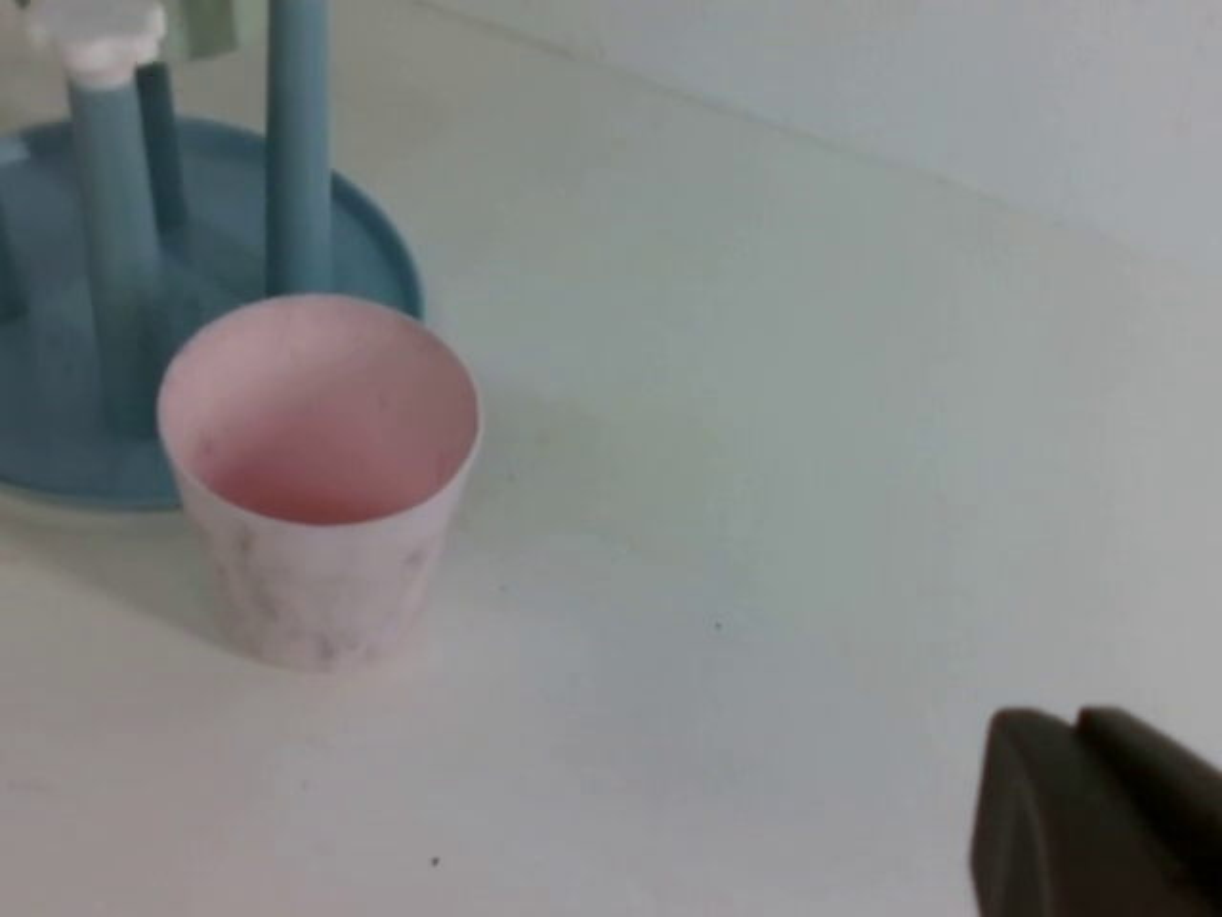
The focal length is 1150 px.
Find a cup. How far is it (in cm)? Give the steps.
Position in the image: (319, 421)
Opposite edges: (283, 299), (393, 647)
Size in the image = √((393 - 283)² + (647 - 299)²) = 365 px
Real size ≈ 10.4 cm
Distance = focal length × real size / size in the image = 1150 × 10.4 / 365 = 32.8 cm
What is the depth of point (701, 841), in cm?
33.3
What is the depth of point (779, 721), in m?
0.36
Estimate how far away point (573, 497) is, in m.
0.40
